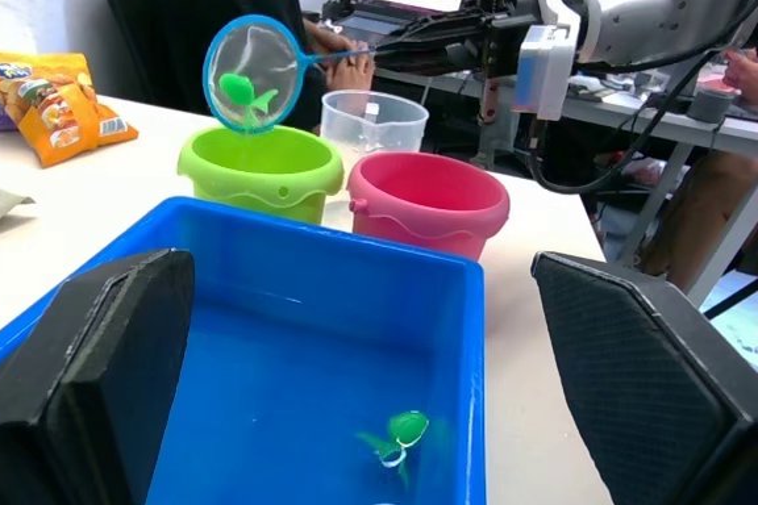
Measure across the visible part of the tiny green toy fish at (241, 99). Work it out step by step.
Real span: about 3.3 cm
Endpoints: (224, 92), (269, 112)
Apparent span = sqrt((269 - 224)^2 + (112 - 92)^2) = 49 px
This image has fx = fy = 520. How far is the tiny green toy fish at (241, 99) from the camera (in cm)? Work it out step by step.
Distance = focal length * real span / apparent span = 520 * 3.3 / 49 = 35.0 cm
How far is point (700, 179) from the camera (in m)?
1.226
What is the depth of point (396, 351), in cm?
32.0
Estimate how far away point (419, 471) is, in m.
0.236
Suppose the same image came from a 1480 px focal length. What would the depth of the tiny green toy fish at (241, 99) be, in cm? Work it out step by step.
Distance = focal length * real span / apparent span = 1480 * 3.3 / 49 = 99.7 cm
